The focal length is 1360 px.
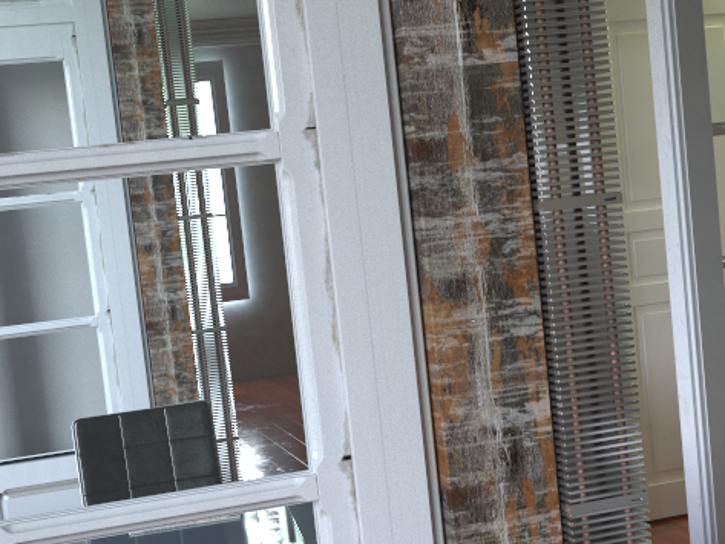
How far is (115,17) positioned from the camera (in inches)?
64.4

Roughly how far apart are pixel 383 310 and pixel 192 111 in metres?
0.34

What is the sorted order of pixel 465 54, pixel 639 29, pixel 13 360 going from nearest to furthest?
1. pixel 13 360
2. pixel 465 54
3. pixel 639 29

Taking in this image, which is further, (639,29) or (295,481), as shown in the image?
(639,29)

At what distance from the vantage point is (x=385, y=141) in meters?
1.71

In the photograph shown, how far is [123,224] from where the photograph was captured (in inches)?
64.8

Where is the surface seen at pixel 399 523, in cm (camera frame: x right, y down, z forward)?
(5, 32, 173)

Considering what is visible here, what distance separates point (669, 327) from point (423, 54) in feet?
13.6

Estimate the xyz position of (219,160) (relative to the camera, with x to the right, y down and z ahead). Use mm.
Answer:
(-174, -136, 1668)

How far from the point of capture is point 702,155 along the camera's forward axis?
168 inches

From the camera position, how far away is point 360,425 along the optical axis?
67.2 inches

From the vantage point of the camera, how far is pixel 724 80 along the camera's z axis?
14.4ft

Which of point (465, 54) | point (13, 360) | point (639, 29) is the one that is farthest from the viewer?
point (639, 29)

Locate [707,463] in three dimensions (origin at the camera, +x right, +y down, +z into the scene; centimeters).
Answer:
(110, 61, 431)

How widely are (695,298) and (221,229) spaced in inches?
113

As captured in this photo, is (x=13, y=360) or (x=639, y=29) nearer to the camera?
(x=13, y=360)

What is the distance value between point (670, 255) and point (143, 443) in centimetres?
297

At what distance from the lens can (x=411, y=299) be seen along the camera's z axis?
1.73 meters

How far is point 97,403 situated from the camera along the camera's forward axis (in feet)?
5.39

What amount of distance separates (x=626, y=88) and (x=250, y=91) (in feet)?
13.4

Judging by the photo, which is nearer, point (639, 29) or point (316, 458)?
point (316, 458)

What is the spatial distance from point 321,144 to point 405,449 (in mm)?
400

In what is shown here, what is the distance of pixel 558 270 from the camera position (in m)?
1.75
